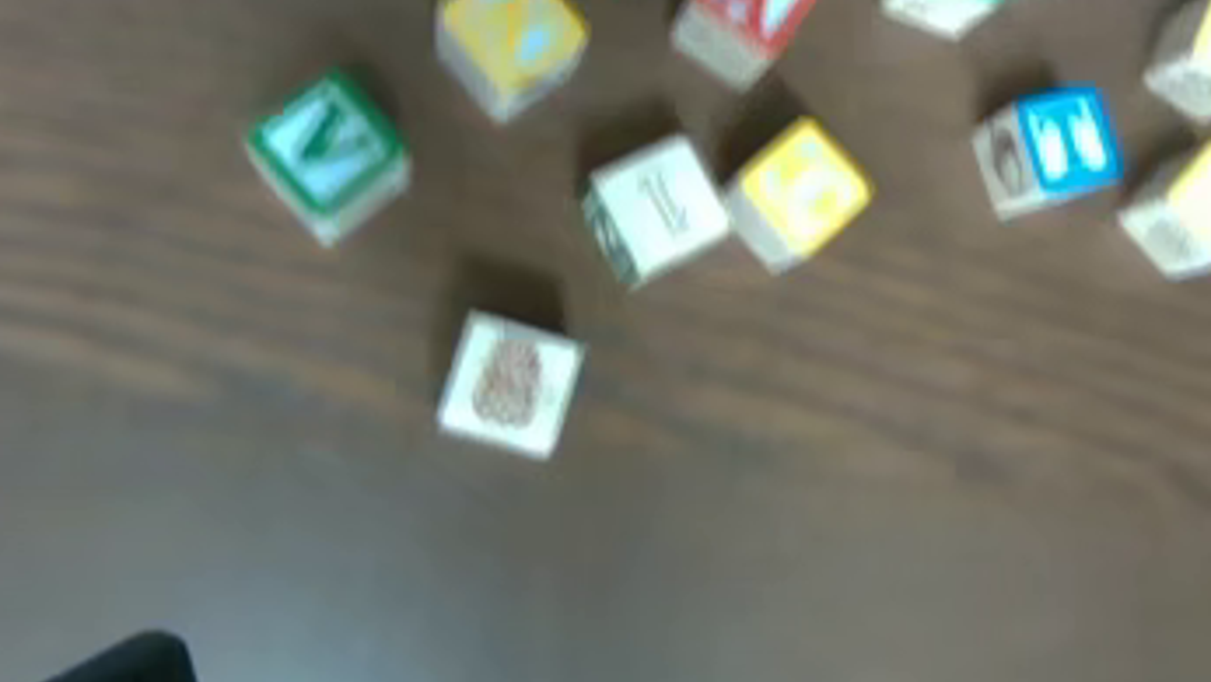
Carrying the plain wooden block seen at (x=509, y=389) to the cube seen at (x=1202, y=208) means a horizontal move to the right in the frame.
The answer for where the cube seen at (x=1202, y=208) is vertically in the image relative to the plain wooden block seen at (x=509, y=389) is up.
